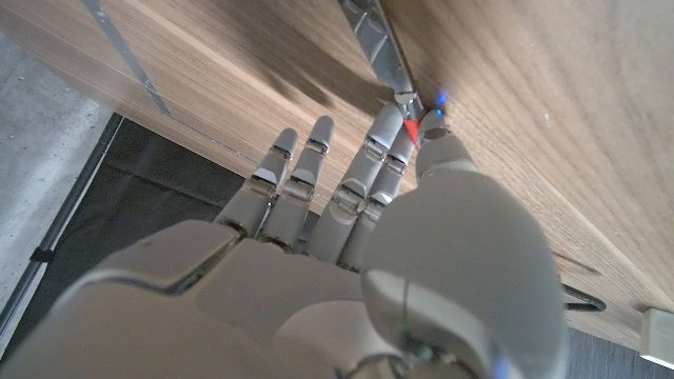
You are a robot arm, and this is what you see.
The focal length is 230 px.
### i need the depth for the spot at pixel [248, 61]
~15.4 cm.

### i need the depth for the spot at pixel [135, 228]
~57.1 cm.

### i need the depth for the spot at pixel [337, 48]
~11.5 cm.

### i need the depth for the spot at pixel [520, 144]
~12.0 cm.

### i need the depth for the spot at pixel [357, 68]
~12.2 cm.

### i need the depth for the spot at pixel [262, 19]
~11.7 cm.

